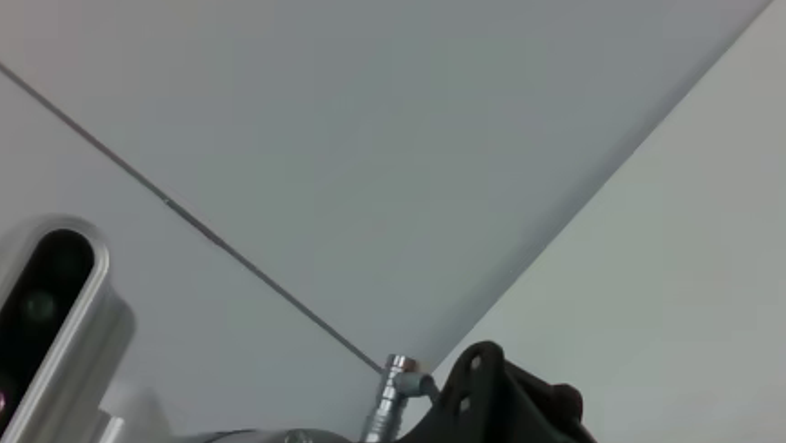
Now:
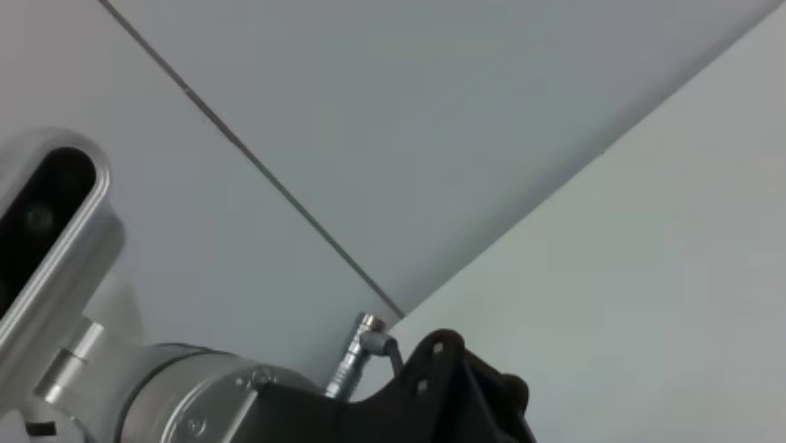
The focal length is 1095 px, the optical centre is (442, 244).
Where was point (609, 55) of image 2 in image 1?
[579, 113]
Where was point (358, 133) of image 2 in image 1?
[346, 222]
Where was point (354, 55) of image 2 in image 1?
[332, 148]
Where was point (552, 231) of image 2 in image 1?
[549, 291]
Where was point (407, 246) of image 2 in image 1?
[410, 326]
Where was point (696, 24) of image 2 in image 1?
[659, 72]
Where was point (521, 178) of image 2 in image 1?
[513, 244]
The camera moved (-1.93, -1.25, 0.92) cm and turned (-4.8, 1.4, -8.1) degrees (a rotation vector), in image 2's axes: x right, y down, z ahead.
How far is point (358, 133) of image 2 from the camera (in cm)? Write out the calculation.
In image 1: (346, 222)
Lens distortion: small
Corrected for the turn = (346, 222) rotated by (4.8, -1.4, 8.1) degrees = (329, 115)
Parallax in x = 329 − 358 = -29 px
Pixels from centre = 329 − 442 = -113 px
Depth = (focal length × move right − pixels from centre × move ahead) ÷ parallax = (1095 × (-1.93) − (-113) × 0.92) ÷ (-29) = (-2113.35 − (-103.96)) ÷ (-29) = -2009.39 ÷ (-29) = 69.3 cm
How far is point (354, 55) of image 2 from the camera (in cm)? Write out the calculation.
In image 1: (332, 148)
Lens distortion: small
Corrected for the turn = (332, 148) rotated by (4.8, -1.4, 8.1) degrees = (325, 38)
Parallax in x = 325 − 354 = -29 px
Pixels from centre = 325 − 442 = -117 px
Depth = (focal length × move right − pixels from centre × move ahead) ÷ parallax = (1095 × (-1.93) − (-117) × 0.92) ÷ (-29) = (-2113.35 − (-107.64)) ÷ (-29) = -2005.71 ÷ (-29) = 69.2 cm
